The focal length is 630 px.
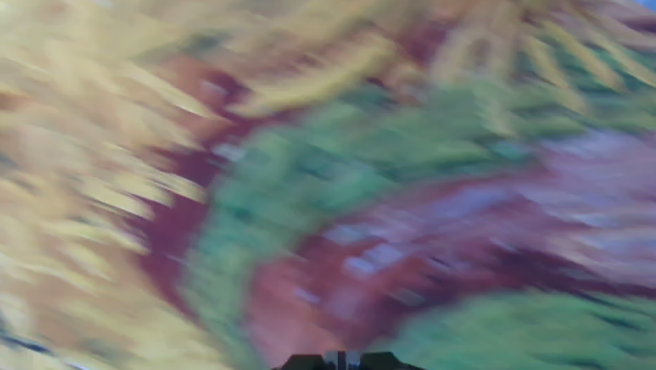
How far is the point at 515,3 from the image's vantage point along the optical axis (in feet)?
1.222

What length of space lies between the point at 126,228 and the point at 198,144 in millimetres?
71

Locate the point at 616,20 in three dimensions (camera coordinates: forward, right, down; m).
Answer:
(0.365, 0.169, -0.096)

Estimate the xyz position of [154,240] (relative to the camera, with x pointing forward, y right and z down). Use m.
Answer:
(0.405, -0.110, 0.035)

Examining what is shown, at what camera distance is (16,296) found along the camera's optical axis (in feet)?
1.375

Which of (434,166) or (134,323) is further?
(134,323)

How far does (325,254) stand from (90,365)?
0.170 metres

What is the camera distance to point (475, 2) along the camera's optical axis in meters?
0.376

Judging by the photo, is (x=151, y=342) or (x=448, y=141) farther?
(x=151, y=342)

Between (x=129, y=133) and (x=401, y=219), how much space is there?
180 mm

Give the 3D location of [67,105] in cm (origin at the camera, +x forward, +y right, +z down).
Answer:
(41.1, -16.6, -5.1)

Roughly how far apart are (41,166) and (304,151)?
0.562 feet

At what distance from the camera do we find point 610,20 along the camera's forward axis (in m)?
0.366

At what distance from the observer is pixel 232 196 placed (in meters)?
0.398

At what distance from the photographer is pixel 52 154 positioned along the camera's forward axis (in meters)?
0.413

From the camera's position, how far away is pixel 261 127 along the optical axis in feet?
1.294

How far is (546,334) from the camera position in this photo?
1.223 feet

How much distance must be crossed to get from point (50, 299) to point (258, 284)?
137mm

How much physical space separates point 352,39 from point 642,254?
21.5 cm

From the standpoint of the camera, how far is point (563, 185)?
370mm
